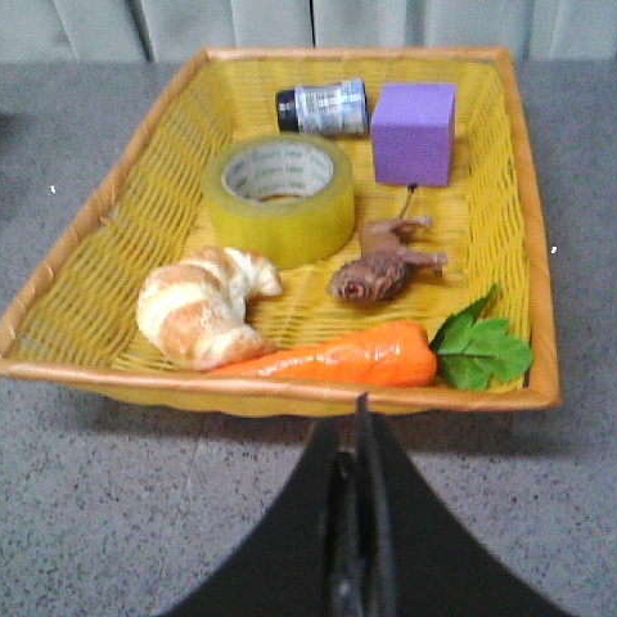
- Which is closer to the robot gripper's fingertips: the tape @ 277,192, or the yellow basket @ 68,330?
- The yellow basket
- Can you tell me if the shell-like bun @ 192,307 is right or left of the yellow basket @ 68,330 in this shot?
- Right
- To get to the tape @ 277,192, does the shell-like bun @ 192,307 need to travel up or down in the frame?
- Up
